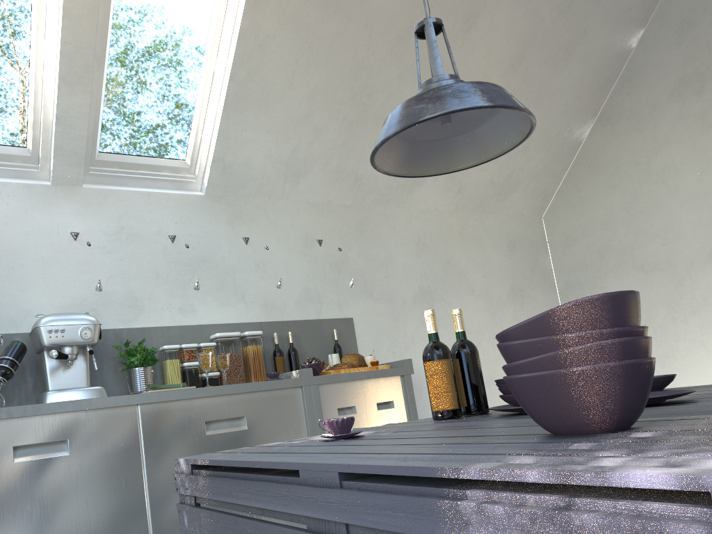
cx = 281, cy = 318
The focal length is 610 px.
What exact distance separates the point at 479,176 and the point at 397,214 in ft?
2.74

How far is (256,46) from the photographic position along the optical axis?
11.9 ft

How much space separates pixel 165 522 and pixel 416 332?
8.41 ft

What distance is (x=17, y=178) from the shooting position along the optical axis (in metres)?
3.58

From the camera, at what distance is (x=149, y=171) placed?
3.97m

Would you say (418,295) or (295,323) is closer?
(295,323)

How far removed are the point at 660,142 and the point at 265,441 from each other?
4033 mm

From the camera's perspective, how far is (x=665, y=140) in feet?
15.8

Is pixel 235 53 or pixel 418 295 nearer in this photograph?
pixel 235 53

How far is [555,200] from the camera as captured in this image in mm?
5672

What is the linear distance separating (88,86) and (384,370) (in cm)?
239

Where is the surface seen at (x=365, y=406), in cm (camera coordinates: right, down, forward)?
(51, 54, 372)

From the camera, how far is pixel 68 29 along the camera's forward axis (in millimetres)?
3158

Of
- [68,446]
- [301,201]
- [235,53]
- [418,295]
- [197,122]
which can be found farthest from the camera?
[418,295]

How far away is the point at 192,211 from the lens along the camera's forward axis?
4.02 meters

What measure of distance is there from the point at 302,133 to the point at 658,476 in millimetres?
3846

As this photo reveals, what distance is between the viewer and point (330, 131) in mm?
4211

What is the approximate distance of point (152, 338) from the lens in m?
3.71

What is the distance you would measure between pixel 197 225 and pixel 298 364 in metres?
1.13

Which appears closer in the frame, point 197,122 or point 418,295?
point 197,122

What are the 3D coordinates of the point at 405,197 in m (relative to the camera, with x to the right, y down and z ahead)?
(1.01, -0.98, 4.88)

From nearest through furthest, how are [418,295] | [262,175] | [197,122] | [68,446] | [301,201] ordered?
[68,446] → [197,122] → [262,175] → [301,201] → [418,295]

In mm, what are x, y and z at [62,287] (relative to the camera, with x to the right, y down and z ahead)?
(-1263, -182, 3520)
